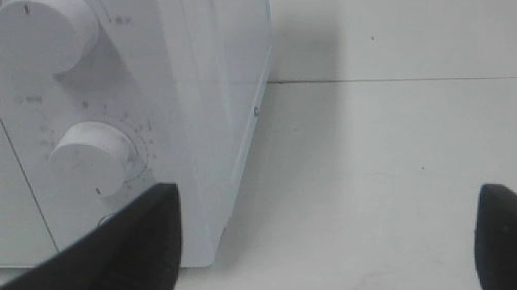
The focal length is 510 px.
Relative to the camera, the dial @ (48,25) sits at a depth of 21.9 cm.
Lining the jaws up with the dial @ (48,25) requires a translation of 11.6 cm left and 1.7 cm up.
